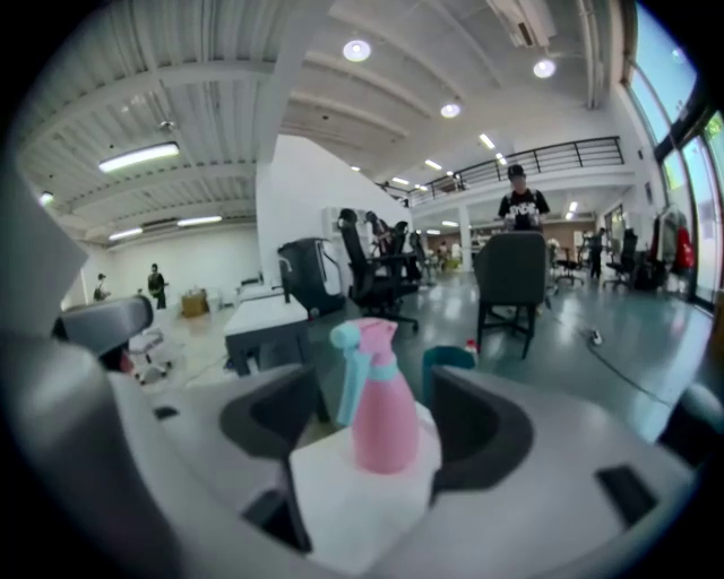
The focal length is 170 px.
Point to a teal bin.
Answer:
[453, 363]

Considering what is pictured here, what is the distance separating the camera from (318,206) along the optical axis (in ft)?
10.763

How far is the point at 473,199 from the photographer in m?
4.710

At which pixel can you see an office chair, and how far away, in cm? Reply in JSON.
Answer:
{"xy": [515, 278], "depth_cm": 74.6}

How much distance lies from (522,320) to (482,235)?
5.219m

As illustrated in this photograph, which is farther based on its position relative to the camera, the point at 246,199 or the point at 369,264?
the point at 246,199

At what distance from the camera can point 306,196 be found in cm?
309.2

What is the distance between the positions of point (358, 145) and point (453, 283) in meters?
6.860

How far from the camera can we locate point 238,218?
14.278 ft

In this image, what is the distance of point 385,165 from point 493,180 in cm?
457.6

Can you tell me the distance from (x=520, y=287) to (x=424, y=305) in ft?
5.401

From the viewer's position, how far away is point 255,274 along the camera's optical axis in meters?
4.824

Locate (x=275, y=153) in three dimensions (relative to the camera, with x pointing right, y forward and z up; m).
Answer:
(-1.811, 2.607, 2.551)

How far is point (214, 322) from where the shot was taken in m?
3.064

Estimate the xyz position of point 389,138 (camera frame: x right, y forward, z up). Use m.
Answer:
(0.936, 5.785, 6.032)

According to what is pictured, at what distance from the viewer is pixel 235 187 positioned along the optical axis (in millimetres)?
2848

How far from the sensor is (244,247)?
4.579 m

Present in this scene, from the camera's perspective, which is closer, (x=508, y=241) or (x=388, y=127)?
(x=508, y=241)

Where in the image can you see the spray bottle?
(382, 416)

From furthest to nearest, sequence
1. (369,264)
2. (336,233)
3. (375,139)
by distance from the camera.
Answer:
(375,139)
(336,233)
(369,264)
